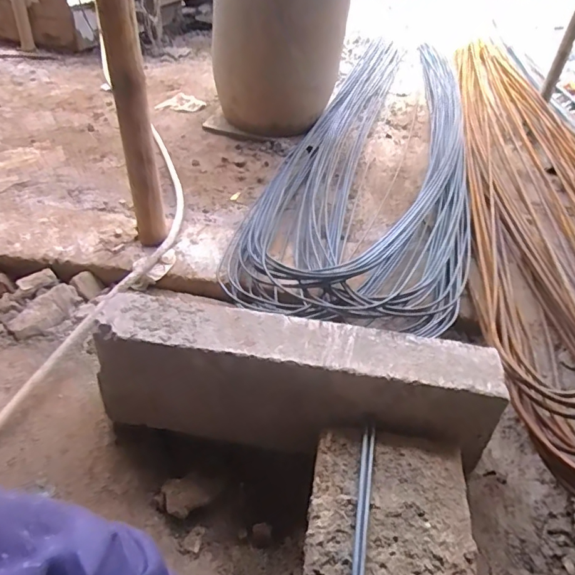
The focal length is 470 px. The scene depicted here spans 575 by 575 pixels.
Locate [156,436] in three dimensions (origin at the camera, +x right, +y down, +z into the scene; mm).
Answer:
(-217, 248, 778)

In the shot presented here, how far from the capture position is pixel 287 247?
3.748 ft

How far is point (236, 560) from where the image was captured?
2.114 ft

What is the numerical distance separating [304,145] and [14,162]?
3.130 feet

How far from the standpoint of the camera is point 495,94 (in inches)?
85.77

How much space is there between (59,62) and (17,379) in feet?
6.524

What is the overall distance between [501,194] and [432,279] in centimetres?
59.1

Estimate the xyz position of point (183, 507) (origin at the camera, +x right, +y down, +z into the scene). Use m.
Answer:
(-0.148, 0.312, 0.665)

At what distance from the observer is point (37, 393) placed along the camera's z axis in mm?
811

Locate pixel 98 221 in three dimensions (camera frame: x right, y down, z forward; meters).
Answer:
(-0.493, -0.172, 1.219)

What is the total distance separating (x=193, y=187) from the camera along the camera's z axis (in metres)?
1.457

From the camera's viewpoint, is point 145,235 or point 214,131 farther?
point 214,131

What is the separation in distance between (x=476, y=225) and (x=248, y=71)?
0.961m

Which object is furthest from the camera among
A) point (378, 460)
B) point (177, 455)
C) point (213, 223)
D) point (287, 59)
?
point (287, 59)

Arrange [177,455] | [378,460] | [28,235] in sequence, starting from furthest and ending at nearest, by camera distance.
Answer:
1. [28,235]
2. [177,455]
3. [378,460]

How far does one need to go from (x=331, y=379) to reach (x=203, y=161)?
3.824ft

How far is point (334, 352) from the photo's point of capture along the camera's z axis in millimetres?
668

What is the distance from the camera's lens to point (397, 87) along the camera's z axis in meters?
2.373

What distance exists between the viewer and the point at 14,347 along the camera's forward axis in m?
0.921

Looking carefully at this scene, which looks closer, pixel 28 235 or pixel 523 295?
pixel 523 295

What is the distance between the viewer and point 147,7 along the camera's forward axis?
237.3cm

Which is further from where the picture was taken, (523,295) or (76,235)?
(76,235)

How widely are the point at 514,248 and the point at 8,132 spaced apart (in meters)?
1.781
